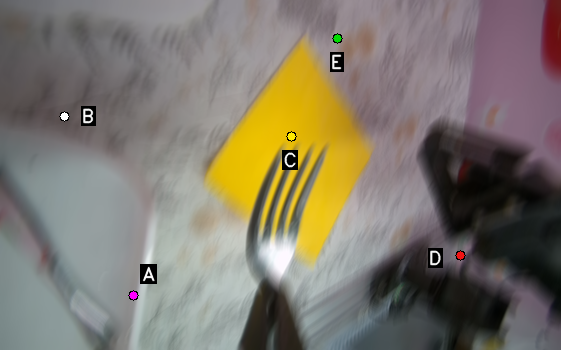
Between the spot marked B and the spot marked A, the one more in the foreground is the spot marked B.
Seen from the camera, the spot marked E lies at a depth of 26.1 cm.
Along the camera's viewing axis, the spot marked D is 59.8 cm out.
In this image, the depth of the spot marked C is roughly 24.9 cm.
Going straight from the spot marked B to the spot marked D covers 89.9 cm.
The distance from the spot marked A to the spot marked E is 36.9 cm.
